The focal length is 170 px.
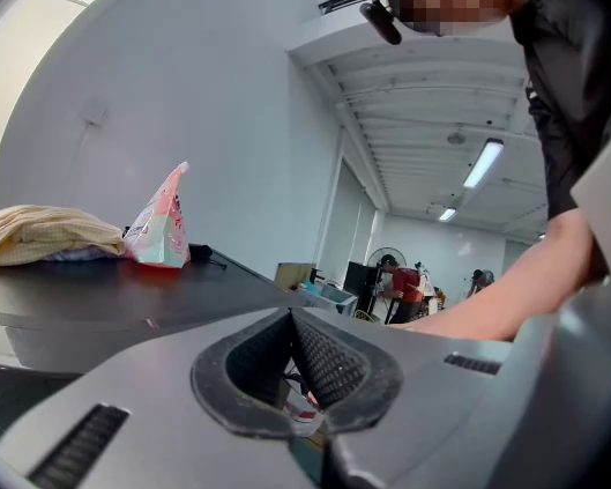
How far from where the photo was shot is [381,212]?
453.8cm

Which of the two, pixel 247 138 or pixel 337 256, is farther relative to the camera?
pixel 337 256

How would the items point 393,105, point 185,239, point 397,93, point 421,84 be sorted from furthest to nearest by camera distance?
point 393,105, point 397,93, point 421,84, point 185,239

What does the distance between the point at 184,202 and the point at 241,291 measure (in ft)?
2.213

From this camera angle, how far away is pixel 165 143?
55.8cm

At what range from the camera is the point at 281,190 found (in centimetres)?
126.4

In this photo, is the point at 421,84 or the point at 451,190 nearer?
the point at 421,84

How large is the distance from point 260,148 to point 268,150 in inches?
2.95

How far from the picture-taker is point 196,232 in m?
0.807

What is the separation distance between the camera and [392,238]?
455.8cm

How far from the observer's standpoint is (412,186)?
3.400 meters

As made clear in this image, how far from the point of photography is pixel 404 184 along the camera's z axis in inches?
135.17

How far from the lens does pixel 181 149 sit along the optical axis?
62.7 centimetres

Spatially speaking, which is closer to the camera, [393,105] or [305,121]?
[305,121]

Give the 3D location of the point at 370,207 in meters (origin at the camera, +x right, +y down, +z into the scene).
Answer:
(1.592, -0.884, 4.093)

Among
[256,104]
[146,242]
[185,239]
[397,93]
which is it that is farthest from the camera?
[397,93]

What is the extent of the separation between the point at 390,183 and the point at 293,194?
3.090 meters

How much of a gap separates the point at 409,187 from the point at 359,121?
7.395 ft

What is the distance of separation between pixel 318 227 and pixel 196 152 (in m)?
1.396

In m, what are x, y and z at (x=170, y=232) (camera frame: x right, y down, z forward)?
(-0.261, -0.017, 0.282)

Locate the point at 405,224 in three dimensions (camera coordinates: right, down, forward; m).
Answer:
(2.745, -0.491, 4.424)

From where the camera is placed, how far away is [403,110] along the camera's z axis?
5.014ft

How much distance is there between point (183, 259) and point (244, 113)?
38.09 inches
